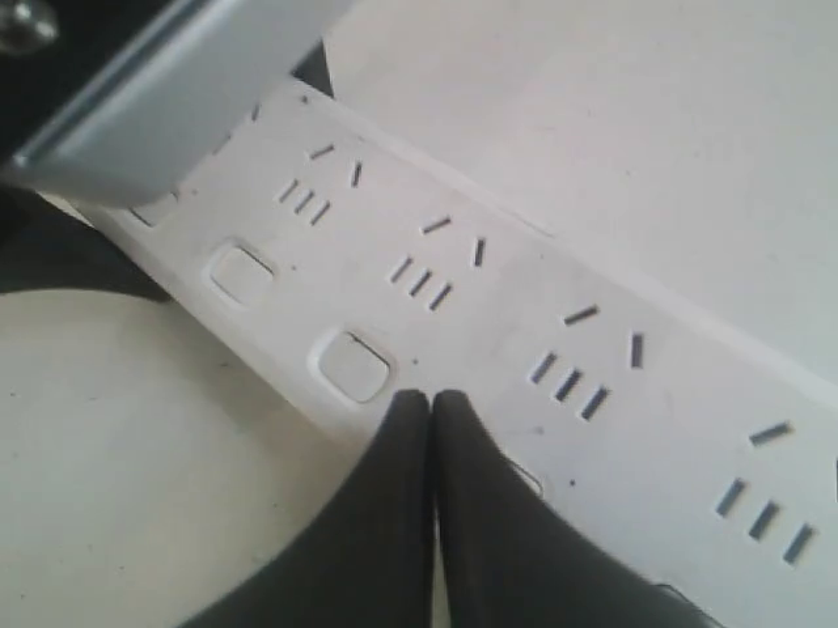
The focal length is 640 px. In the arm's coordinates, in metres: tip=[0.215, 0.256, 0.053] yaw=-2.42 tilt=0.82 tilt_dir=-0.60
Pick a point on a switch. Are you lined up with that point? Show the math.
Switch: at (354, 363)
Spot straight below the gripper: (456, 486)
Offset right in the picture ~ -0.016 m
Offset up in the picture ~ 0.022 m
Picture right, in the arm's axes = (cos(yaw), sin(yaw)) = (cos(-2.42), sin(-2.42)) = (-0.751, -0.661)
Picture up, in the arm's axes = (-sin(yaw), cos(yaw)) = (0.661, -0.751)
Move = offset right * picture right + offset up * picture up = -0.016 * (-0.751, -0.661) + 0.022 * (0.661, -0.751) = (0.027, -0.006) m
Goal = tip + move = (0.215, 0.256) + (0.027, -0.006) = (0.242, 0.250) m
Distance to move = sqrt(0.027**2 + (-0.006)**2) = 0.028 m
Lined up (within 0.02 m)? 0.028 >= 0.02, so no
